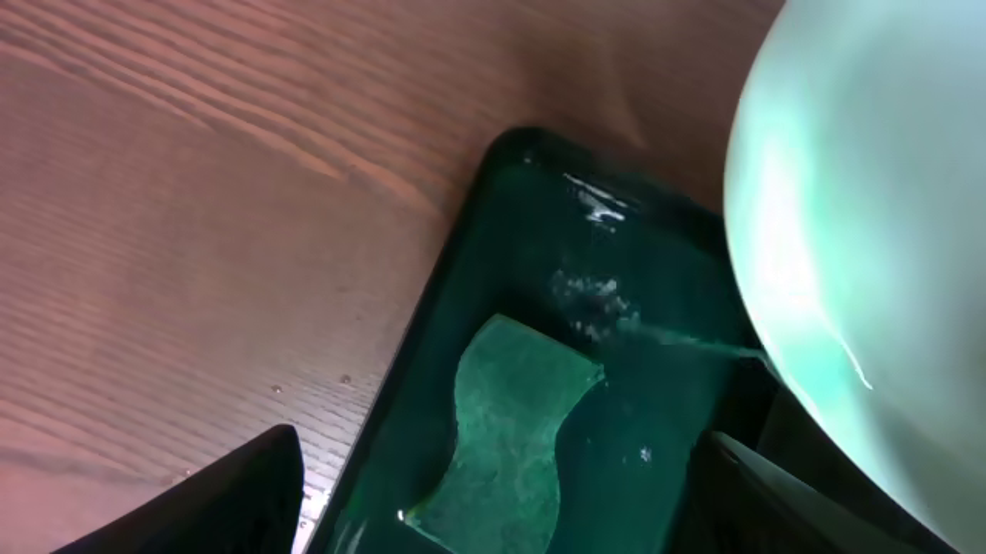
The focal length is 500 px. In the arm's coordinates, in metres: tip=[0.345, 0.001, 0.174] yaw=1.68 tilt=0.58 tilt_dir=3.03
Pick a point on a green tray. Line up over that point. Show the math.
Green tray: pixel (461, 277)
Going straight down, the gripper lands at: (446, 374)
Error right in the picture: about 0.007 m
Error up in the picture: about 0.053 m
Picture right, in the arm's axes = (cos(yaw), sin(yaw)) = (cos(1.68), sin(1.68)) = (-0.109, 0.994)
Picture up, in the arm's axes = (-sin(yaw), cos(yaw)) = (-0.994, -0.109)
Move = error right * picture right + error up * picture up = 0.007 * (-0.109, 0.994) + 0.053 * (-0.994, -0.109) = (-0.053, 0.001) m
Target = tip + move = (0.345, 0.001) + (-0.053, 0.001) = (0.292, 0.002) m
Length of the move = sqrt((-0.053)^2 + 0.001^2) = 0.053 m
Lined up before the move (within 0.02 m)? 0.053 >= 0.02, so no
